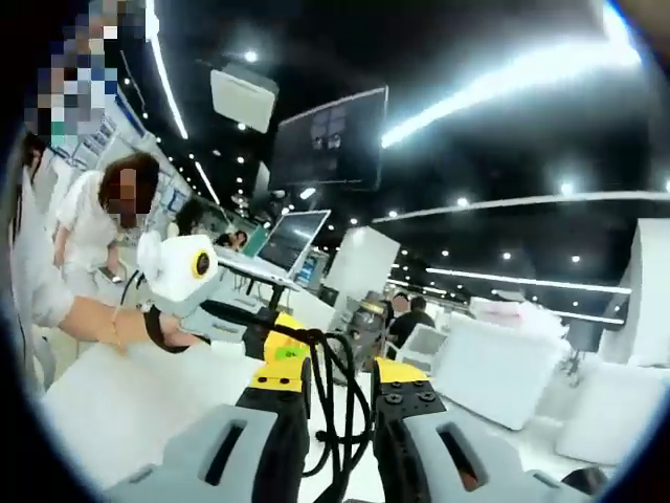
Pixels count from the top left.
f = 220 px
Measured from the camera, the spot at column 417, row 177 is 3.2m away.
Of the spot at column 303, row 118 and the spot at column 511, row 168, the shallower in depth is the spot at column 303, row 118.
Between the open laptop at column 293, row 239 and the spot at column 423, row 230, the one more in the foreground is the open laptop at column 293, row 239.
Measured in 3D, the distance from the open laptop at column 293, row 239 to the spot at column 472, row 200 is 3.3m.
